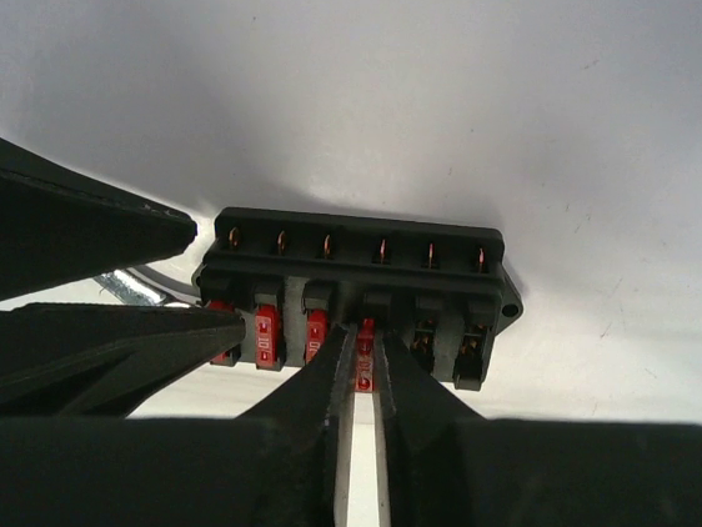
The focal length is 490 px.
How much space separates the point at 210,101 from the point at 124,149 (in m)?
0.034

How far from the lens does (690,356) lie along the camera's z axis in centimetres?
16.7

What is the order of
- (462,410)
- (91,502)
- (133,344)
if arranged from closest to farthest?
(91,502), (462,410), (133,344)

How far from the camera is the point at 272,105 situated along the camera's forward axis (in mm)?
147

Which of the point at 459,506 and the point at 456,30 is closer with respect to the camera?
the point at 459,506

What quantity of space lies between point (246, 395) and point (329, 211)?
0.296ft

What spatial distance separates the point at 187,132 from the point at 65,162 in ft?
0.149

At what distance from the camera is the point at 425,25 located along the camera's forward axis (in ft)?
0.432

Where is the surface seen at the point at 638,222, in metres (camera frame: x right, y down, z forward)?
(0.089, -0.013, 0.148)

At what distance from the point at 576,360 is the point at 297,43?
14.1cm

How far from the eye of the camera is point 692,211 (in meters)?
0.144

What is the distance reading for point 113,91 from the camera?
0.499 feet

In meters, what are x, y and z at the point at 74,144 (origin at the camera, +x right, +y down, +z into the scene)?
(-0.089, -0.038, 0.162)

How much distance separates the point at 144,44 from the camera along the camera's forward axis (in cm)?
14.4

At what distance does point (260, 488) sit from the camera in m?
0.035

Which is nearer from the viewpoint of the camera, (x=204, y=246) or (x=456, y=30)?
(x=456, y=30)

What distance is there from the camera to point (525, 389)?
18.3 centimetres

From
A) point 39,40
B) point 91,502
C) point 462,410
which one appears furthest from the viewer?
point 39,40

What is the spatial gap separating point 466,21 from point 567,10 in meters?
0.026

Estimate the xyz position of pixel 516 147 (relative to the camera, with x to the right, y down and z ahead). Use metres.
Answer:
(0.049, -0.034, 0.143)

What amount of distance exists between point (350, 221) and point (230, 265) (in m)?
0.038

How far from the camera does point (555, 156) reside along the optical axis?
0.467 ft
